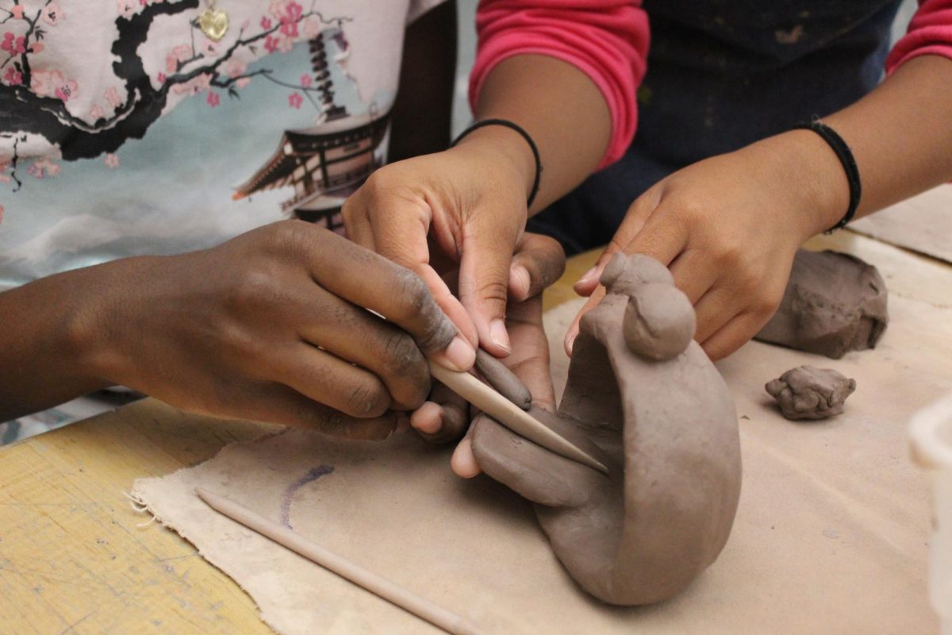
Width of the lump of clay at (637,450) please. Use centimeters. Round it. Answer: 9 centimeters
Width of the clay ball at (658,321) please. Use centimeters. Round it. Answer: 3 centimeters
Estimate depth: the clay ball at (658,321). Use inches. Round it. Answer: 15 inches
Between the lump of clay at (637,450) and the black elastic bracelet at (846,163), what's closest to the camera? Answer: the lump of clay
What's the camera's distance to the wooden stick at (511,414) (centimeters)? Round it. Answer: 44 centimeters
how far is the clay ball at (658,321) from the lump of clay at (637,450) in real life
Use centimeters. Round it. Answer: 4 centimeters
